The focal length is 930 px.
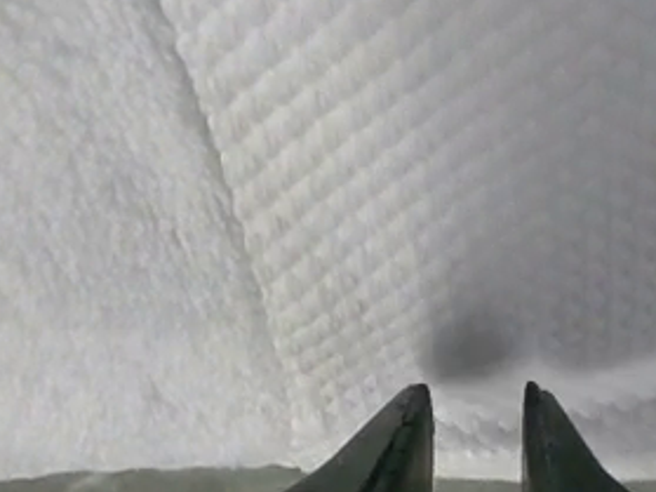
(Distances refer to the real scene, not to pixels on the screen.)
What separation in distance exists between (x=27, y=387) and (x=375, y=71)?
9.1 centimetres

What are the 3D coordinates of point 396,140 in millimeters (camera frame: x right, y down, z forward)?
(9, -13, 117)

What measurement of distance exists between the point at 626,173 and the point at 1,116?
78 millimetres

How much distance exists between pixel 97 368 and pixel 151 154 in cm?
5.2

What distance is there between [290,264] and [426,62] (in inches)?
1.63

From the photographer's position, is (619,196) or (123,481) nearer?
(619,196)

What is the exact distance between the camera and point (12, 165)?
12.6 centimetres

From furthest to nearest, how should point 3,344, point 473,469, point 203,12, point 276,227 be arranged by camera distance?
1. point 473,469
2. point 3,344
3. point 276,227
4. point 203,12

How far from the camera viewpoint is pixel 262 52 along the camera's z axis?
10.9 centimetres

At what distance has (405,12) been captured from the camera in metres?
0.103

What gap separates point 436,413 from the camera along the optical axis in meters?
0.168

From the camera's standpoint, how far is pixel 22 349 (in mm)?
158

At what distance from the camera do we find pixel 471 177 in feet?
0.400

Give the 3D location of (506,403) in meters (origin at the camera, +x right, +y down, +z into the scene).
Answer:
(0.032, 0.029, 0.165)

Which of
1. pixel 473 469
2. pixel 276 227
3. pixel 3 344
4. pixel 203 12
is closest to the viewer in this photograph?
pixel 203 12

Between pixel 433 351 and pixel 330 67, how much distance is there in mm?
60

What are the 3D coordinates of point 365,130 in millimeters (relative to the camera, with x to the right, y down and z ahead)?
(5, -14, 117)

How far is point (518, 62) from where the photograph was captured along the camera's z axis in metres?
0.107

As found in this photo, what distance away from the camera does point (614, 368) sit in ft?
0.508

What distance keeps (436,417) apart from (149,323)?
0.054 m

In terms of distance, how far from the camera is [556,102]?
111 mm

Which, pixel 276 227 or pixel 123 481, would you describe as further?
pixel 123 481

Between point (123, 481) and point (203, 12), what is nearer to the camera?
point (203, 12)
